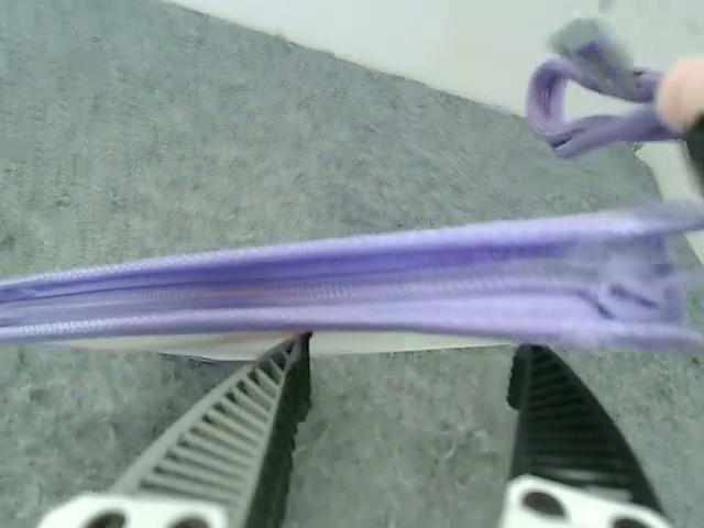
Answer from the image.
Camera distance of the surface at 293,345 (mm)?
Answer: Close to 122 millimetres.
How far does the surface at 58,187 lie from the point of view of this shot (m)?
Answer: Around 0.23 metres.
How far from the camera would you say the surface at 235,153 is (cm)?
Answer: Its depth is about 28 centimetres.
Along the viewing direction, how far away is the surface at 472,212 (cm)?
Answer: Depth: 36 centimetres.
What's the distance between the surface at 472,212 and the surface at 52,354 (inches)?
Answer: I'd say 11 inches.
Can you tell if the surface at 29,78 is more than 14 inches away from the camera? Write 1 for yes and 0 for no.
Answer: 0
